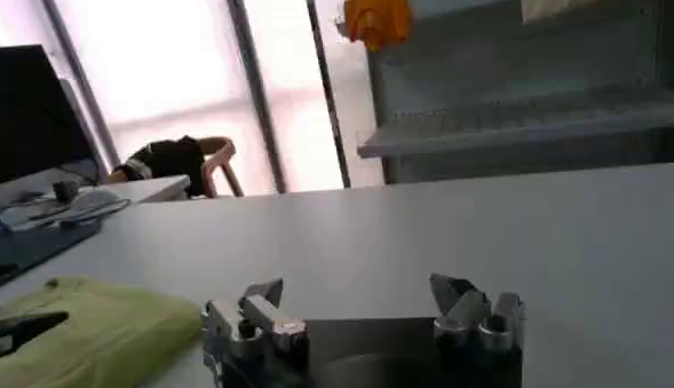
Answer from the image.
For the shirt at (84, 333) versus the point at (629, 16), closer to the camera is the shirt at (84, 333).
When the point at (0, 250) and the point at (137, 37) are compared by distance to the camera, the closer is the point at (0, 250).
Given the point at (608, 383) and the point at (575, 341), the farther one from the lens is the point at (575, 341).
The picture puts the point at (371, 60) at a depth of 1.45 metres.
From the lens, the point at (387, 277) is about 0.37 metres away.
